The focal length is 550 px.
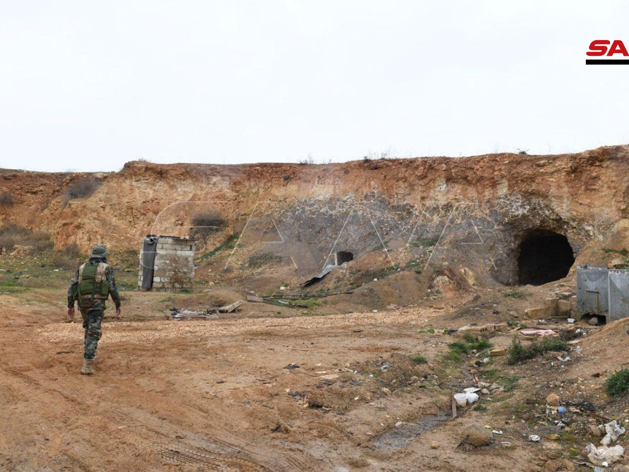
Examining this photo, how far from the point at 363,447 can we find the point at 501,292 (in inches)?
440

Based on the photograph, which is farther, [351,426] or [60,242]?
[60,242]

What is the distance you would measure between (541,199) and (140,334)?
16.8m

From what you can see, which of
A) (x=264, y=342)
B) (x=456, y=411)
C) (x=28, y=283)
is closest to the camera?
(x=456, y=411)

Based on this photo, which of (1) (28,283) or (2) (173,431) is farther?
(1) (28,283)

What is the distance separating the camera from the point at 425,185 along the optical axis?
24.1m

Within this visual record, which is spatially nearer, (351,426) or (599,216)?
(351,426)

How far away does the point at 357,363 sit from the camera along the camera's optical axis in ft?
26.3

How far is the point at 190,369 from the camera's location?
24.8 feet

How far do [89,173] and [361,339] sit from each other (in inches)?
932

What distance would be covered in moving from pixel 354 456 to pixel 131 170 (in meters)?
26.2

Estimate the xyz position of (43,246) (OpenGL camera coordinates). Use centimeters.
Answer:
(-1376, -52, -2829)

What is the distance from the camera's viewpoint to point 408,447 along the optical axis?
16.6 feet

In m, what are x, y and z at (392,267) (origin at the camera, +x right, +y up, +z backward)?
(2.94, -1.18, -20.61)

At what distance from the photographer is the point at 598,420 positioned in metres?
5.29

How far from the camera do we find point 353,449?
5011 mm

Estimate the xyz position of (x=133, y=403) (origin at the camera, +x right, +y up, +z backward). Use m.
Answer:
(-1.96, -1.81, -6.00)

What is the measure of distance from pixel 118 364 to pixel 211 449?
11.5ft

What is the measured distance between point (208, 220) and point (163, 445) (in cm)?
2362

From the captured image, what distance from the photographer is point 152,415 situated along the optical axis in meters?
5.64

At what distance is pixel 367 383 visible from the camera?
22.9ft

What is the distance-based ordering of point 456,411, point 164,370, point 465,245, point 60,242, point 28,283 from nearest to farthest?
point 456,411 → point 164,370 → point 28,283 → point 465,245 → point 60,242

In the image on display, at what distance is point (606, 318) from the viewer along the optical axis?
443 inches
